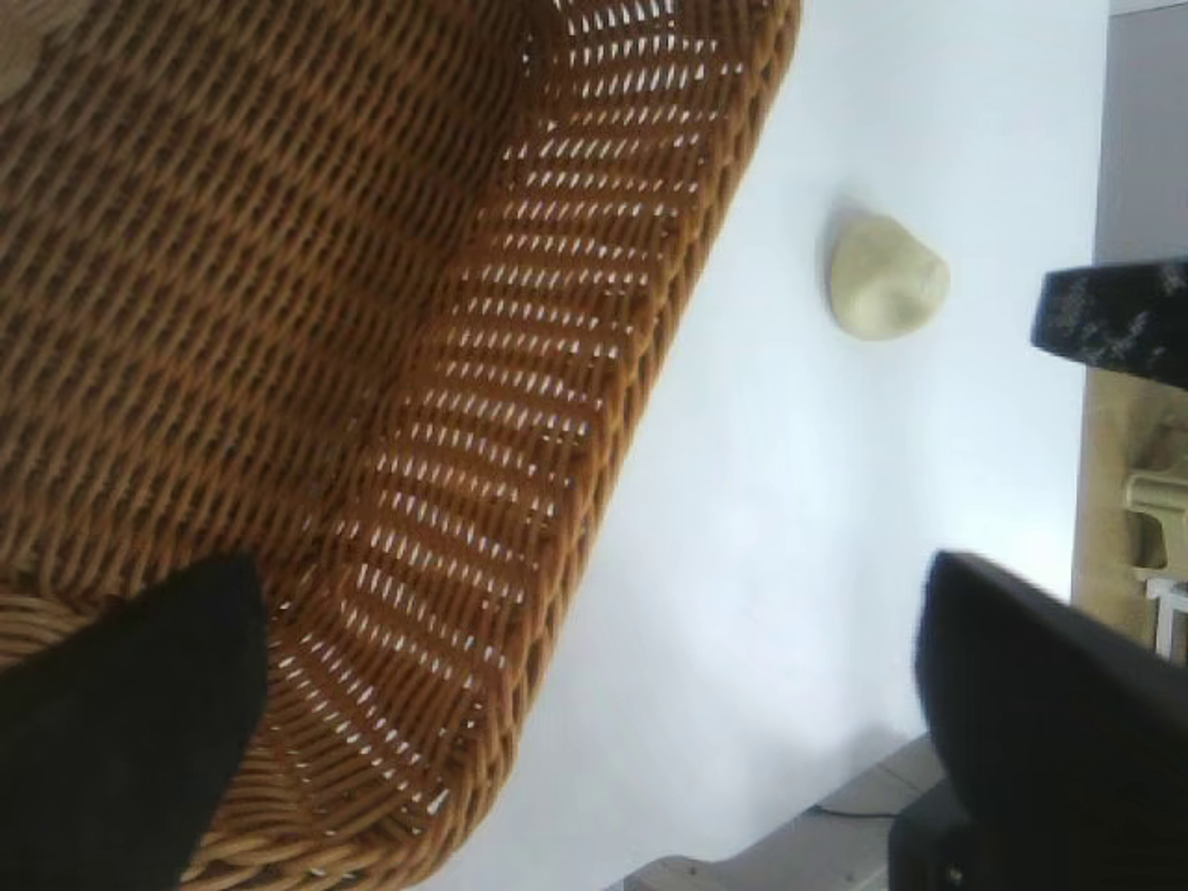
true width of the pastry: 2.2 inches
the pastry distance from lens: 17.1 inches
